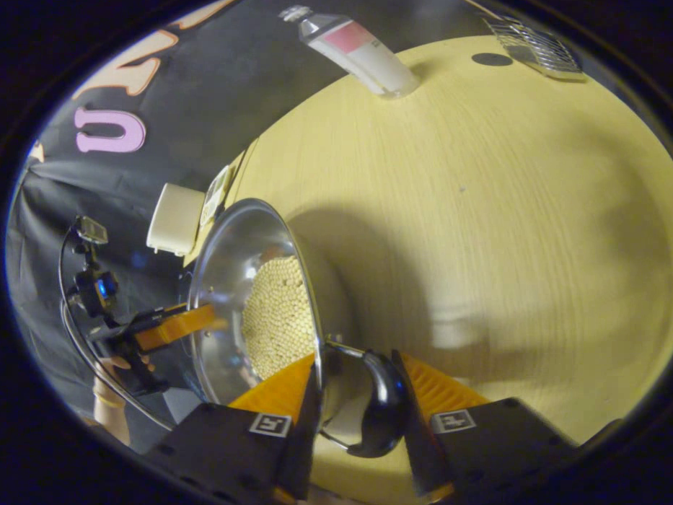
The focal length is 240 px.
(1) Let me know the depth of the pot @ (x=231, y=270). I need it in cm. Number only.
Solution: 29.4
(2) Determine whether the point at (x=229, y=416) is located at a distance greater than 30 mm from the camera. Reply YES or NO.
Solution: YES
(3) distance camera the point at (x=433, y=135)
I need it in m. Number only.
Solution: 0.168
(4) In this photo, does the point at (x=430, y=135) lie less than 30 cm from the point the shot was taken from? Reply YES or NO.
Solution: YES
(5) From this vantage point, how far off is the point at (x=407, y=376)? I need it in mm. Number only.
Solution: 98
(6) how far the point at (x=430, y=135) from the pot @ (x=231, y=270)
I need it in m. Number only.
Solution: 0.297
